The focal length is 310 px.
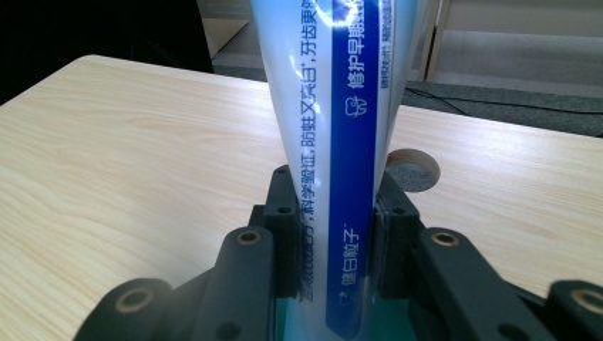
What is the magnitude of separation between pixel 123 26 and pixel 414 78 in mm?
1295

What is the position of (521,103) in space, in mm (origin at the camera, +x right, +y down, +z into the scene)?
(896, -274, 1249)

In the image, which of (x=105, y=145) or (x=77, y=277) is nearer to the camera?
(x=77, y=277)

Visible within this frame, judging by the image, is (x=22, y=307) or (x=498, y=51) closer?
(x=22, y=307)

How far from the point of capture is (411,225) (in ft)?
0.249

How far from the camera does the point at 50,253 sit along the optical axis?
0.261 m

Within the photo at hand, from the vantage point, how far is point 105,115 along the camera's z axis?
0.386 meters

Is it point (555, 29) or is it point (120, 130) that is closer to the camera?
point (120, 130)

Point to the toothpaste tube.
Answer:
(349, 142)

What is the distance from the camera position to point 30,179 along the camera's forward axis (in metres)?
0.326

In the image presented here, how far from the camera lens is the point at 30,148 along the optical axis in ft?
1.189

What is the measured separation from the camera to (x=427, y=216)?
23.8 centimetres

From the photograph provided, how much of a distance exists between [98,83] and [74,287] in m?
0.322

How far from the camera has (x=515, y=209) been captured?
0.232m

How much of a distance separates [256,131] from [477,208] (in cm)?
21.6

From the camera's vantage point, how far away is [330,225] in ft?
0.268

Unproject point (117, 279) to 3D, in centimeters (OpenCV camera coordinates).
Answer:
(-14.2, 8.4, 23.7)

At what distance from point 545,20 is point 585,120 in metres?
0.400
